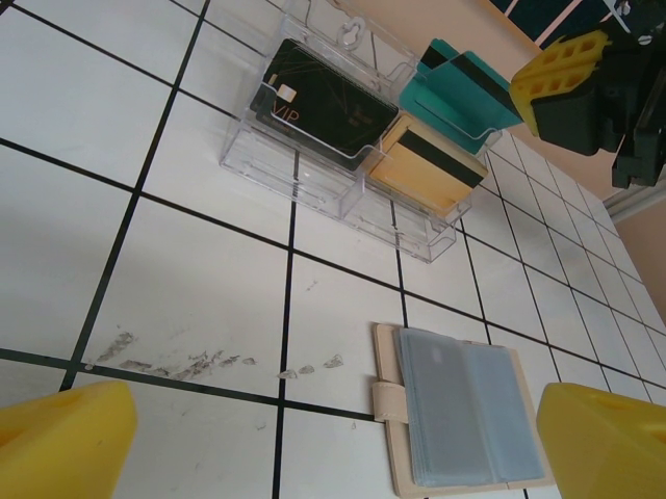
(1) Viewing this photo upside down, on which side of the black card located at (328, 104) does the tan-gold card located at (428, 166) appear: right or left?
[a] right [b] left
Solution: b
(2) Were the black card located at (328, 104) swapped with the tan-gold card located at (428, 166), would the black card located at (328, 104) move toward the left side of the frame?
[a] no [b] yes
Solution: a
